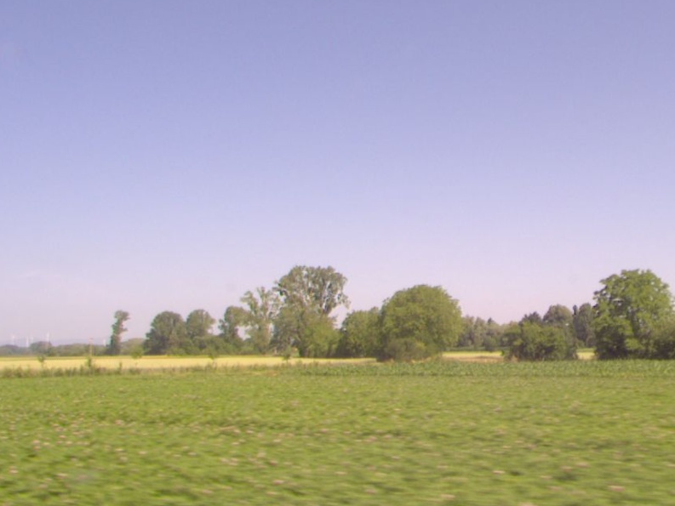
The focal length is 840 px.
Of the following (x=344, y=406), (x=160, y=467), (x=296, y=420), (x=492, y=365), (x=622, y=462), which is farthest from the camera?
(x=492, y=365)

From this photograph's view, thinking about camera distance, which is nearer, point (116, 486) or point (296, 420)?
point (116, 486)

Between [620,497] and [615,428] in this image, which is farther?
[615,428]

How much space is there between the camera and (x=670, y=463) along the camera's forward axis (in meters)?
13.0

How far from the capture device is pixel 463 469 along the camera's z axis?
38.6 feet

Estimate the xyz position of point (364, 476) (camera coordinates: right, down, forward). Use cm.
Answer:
(35, 281, 1091)

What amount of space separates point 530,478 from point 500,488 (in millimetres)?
1829

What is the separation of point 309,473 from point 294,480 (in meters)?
0.98

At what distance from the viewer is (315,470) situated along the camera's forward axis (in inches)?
465

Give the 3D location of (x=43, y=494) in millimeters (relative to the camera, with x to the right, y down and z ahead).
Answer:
(-3610, 2940, 11149)

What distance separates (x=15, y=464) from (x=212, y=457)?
2820mm

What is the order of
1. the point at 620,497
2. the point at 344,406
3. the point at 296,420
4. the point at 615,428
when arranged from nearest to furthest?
the point at 620,497 → the point at 615,428 → the point at 296,420 → the point at 344,406

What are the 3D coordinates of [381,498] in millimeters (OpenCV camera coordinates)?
(512, 2790, 9764)

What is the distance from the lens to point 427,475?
38.1 feet

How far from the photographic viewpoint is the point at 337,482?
11282 mm

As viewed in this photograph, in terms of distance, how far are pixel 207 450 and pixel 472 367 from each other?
62.0 metres

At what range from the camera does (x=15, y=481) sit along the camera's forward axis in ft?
39.0

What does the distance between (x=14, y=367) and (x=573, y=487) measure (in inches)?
3178

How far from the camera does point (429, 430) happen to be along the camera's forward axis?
768 inches

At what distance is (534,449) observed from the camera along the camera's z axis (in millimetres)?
15448

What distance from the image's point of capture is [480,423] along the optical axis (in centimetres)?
2132

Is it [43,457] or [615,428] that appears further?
[615,428]

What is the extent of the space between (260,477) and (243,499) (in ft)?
4.28
